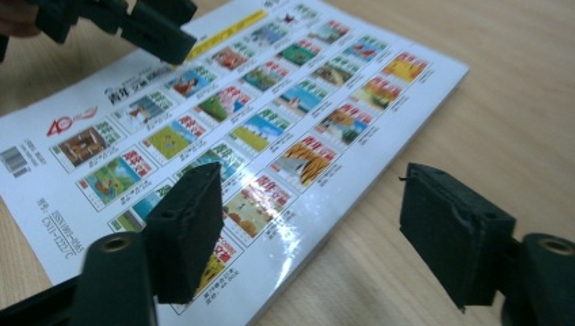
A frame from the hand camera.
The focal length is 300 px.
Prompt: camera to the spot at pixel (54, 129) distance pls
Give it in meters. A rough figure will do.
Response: About 0.18 m from the camera.

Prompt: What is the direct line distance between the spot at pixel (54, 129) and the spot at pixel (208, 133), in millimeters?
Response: Around 98 mm, point to point.

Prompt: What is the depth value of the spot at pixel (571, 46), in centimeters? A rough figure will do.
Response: Maybe 24 cm.

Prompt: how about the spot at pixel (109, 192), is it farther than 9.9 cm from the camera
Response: yes

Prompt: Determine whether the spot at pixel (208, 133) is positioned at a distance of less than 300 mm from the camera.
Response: yes

